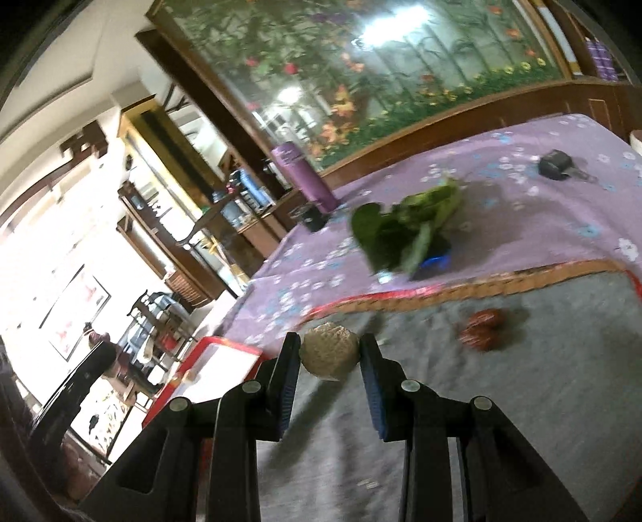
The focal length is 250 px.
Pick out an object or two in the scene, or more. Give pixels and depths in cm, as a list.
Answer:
- grey mat (522, 401): 10.6 cm
- round tan fruit (330, 356): 10.6 cm

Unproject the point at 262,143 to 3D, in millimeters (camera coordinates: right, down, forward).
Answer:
(-425, -862, 1403)

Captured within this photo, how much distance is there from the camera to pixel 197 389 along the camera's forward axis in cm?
36.1

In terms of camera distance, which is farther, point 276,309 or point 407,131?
point 407,131

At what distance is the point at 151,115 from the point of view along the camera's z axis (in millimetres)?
1594

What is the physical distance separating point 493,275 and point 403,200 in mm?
263

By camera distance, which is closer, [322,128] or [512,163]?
[512,163]

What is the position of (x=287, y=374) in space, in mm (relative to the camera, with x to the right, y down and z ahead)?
(-15, 36, 85)

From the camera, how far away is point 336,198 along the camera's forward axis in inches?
27.34

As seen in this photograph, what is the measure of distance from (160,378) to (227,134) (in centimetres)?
344.8

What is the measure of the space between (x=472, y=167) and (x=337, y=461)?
47.5 centimetres

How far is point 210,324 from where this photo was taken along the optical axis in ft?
10.219

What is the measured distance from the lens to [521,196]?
9.23 inches

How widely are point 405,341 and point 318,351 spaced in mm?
124

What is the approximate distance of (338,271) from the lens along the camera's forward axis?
387mm

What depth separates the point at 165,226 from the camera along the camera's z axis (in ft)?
10.989

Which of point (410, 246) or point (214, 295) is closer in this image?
point (410, 246)

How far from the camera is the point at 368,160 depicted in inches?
48.67
